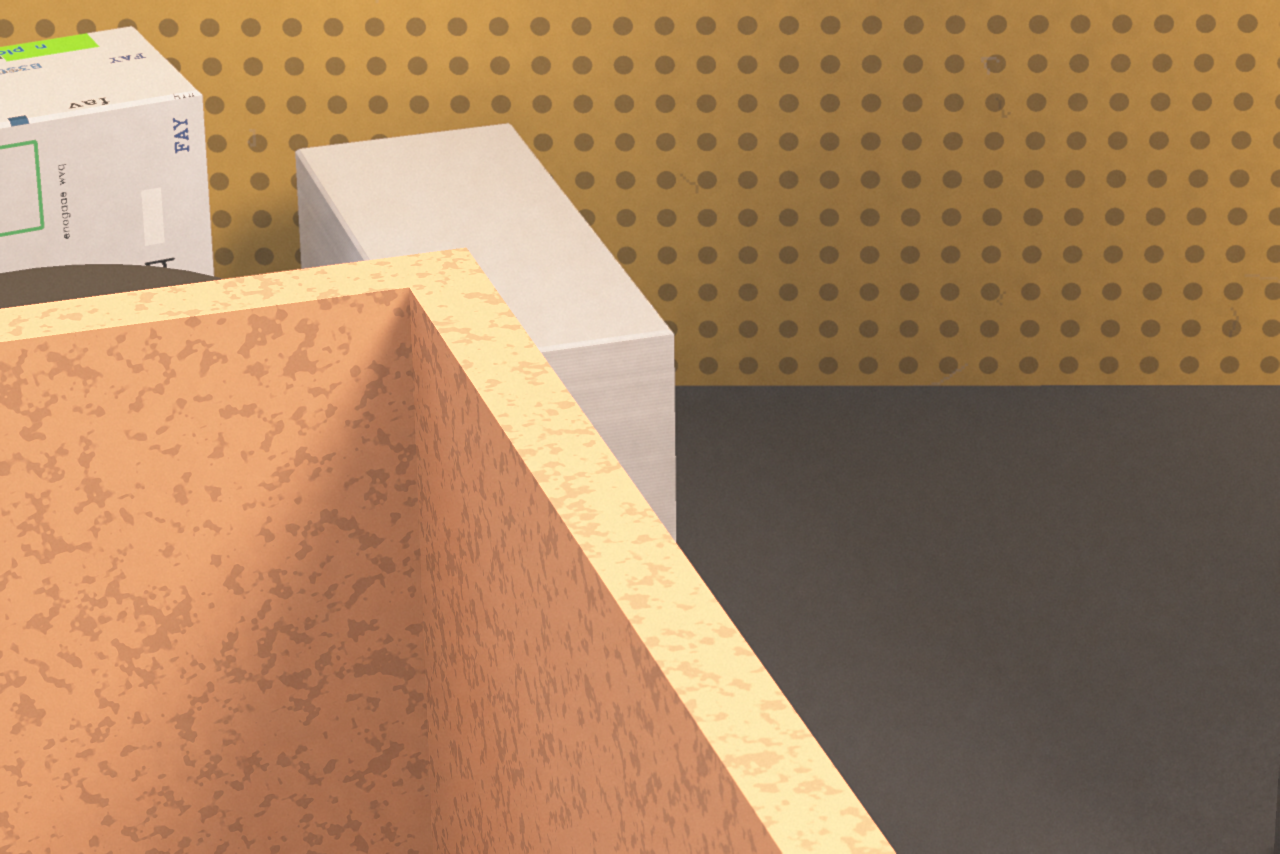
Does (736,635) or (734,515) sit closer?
(736,635)

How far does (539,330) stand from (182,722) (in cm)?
24.9

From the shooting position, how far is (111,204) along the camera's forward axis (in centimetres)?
74.6

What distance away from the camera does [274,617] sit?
46.6 centimetres

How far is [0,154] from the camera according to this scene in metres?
0.73

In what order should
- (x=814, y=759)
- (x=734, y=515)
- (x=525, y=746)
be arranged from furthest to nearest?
(x=734, y=515) > (x=525, y=746) > (x=814, y=759)

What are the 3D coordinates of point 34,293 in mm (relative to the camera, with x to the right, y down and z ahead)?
(-94, -21, 629)

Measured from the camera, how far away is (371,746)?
0.48 meters

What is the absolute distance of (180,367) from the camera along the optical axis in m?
0.45

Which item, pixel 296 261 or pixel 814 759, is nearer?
pixel 814 759

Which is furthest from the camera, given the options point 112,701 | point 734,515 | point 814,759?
point 734,515

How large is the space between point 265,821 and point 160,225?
11.44 inches

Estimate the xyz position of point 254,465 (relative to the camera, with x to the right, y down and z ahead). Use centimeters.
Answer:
(-4.3, 0.4, 45.7)

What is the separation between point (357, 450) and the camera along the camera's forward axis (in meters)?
0.46

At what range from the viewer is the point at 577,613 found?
15.78 inches

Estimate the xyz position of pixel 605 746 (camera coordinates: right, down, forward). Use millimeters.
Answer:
(-3, 31, 397)

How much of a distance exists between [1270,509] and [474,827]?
35.0 centimetres

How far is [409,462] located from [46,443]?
42 millimetres

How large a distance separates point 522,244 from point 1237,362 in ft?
0.55

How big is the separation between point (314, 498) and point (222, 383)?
19 mm

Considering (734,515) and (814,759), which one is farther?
(734,515)

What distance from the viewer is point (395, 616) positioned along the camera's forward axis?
47.1cm

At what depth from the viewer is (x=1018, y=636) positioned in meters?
0.73
